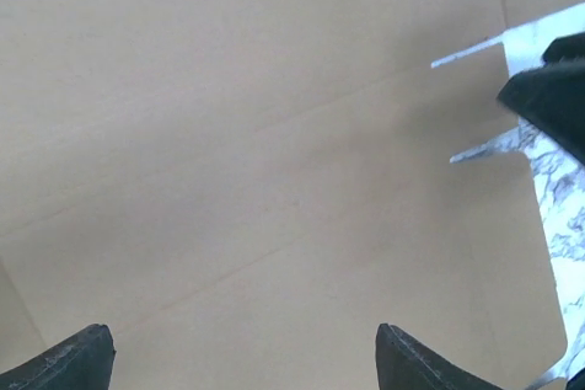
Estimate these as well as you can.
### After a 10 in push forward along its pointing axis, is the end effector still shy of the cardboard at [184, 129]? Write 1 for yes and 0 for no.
0

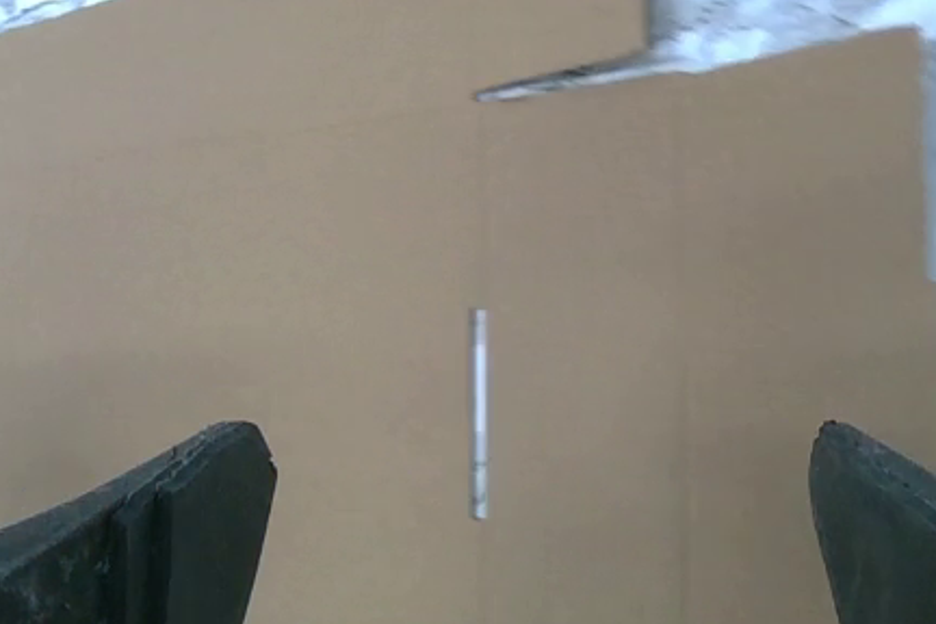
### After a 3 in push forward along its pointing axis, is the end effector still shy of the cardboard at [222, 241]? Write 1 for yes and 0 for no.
1

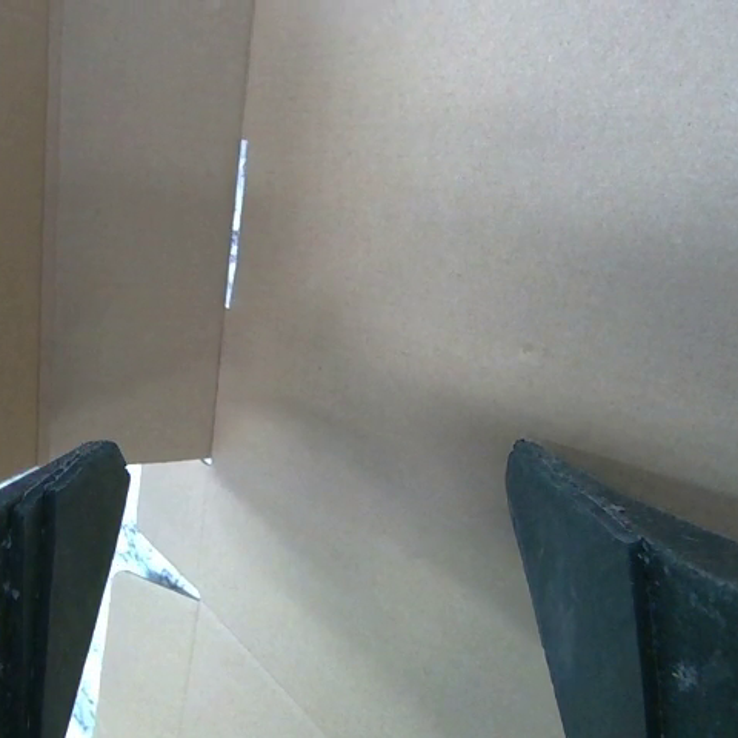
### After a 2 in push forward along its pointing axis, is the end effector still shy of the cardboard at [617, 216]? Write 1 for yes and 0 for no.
0

